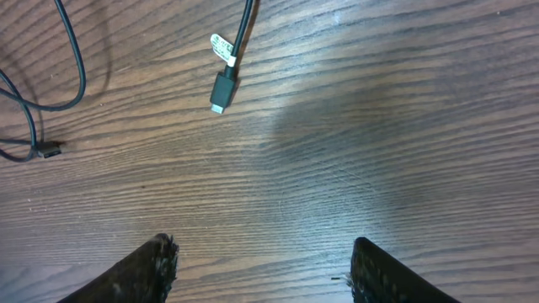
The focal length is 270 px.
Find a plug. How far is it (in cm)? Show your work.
Location: (225, 80)
Edges: (217, 112), (230, 66)
Size in the image = sqrt((230 - 217)^2 + (112 - 66)^2) = 48 px
Physical size: about 3.2 cm
Depth = focal length * physical size / size in the image = 270 * 3.2 / 48 = 18.0 cm
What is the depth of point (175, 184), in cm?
21.5
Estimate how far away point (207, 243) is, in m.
0.227
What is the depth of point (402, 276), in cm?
6.6
